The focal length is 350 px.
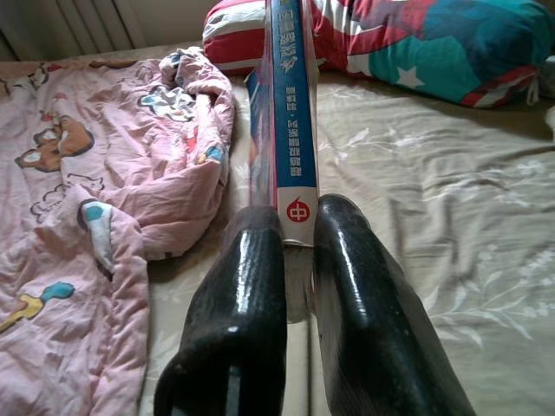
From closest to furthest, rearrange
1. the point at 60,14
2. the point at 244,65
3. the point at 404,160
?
1. the point at 404,160
2. the point at 244,65
3. the point at 60,14

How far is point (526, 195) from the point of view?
0.550 metres

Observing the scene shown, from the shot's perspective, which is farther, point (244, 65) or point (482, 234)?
point (244, 65)

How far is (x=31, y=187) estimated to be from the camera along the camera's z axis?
0.696m

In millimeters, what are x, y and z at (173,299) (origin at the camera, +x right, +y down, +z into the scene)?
(-139, 132, 479)

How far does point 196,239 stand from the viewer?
53.7 cm

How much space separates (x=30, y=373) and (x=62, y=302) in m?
0.098

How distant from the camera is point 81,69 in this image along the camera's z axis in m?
1.134

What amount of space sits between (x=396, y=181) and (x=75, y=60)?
1227mm

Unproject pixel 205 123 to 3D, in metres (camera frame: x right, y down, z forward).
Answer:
(-0.141, -0.167, 0.706)

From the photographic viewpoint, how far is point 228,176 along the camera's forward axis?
66.9 centimetres

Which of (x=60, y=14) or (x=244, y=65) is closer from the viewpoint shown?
(x=244, y=65)

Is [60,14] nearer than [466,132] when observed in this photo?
No

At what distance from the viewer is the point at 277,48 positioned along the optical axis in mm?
127

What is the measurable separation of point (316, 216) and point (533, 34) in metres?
0.766

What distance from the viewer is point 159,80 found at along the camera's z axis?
0.977 meters

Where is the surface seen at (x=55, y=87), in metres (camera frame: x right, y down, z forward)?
(-0.655, -0.351, 1.027)

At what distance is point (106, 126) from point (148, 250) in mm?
480

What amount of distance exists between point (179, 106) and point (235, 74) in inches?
8.84

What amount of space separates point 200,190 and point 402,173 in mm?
364

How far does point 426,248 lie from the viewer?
1.622 ft

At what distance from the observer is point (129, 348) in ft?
1.338

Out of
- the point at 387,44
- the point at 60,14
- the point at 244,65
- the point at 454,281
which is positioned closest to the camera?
the point at 454,281
